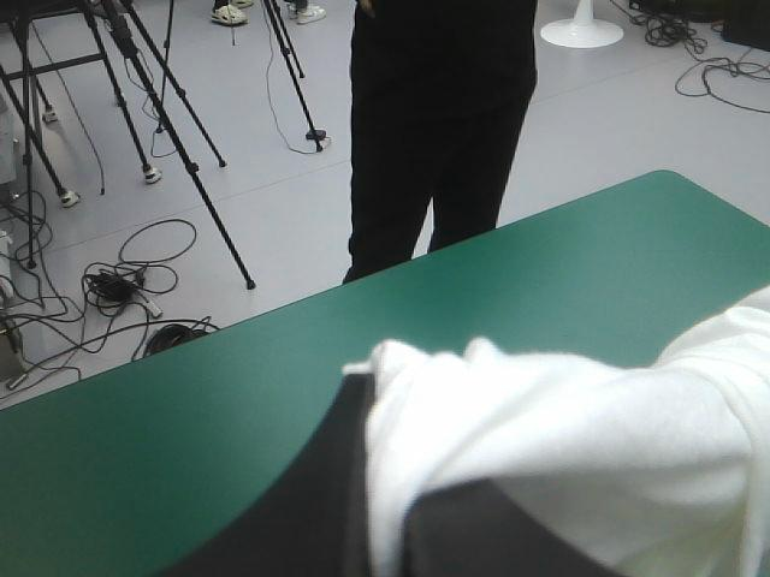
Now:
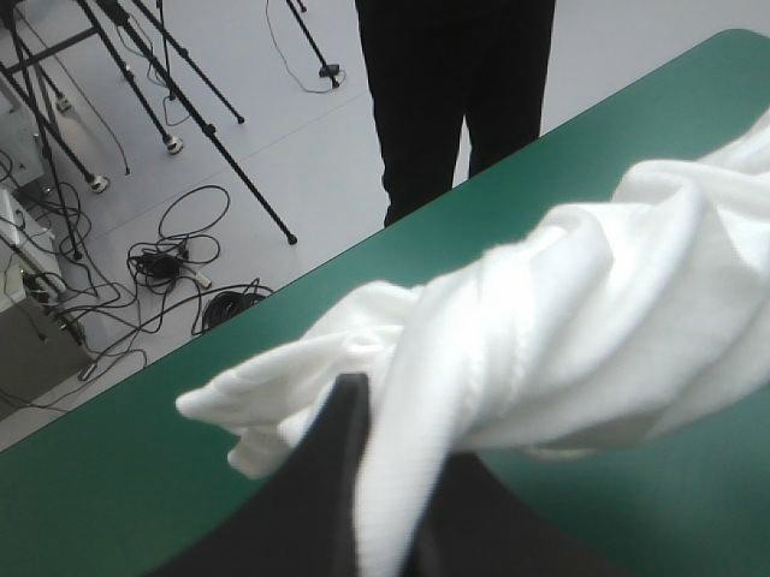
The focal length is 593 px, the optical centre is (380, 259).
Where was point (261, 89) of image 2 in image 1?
[249, 139]
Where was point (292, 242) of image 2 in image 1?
[250, 287]
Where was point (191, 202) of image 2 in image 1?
[159, 232]
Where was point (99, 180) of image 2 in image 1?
[70, 195]
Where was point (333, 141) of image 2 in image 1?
[308, 200]
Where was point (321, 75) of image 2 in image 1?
[307, 137]
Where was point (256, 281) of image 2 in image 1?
[207, 319]
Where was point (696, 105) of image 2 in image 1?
[623, 227]
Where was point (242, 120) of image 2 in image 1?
[224, 165]
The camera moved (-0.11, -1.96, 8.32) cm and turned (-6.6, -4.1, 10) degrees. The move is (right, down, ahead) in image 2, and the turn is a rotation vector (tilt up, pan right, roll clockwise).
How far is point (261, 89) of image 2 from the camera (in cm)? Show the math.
Same point in image 1: (249, 139)
Lens distortion: small
With the camera's turn undone = (249, 139) rotated by (6.6, 4.1, -10) degrees = (265, 90)
Parallax in x = 265 − 261 = 4 px, too small to triangulate
Depth ≈ 289.1 cm
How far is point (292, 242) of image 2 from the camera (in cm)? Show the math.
Same point in image 1: (250, 287)
Lens distortion: small
With the camera's turn undone = (250, 287) rotated by (6.6, 4.1, -10) degrees = (295, 237)
Parallax in y = 237 − 242 = -5 px, too small to triangulate
Depth ≈ 207.9 cm
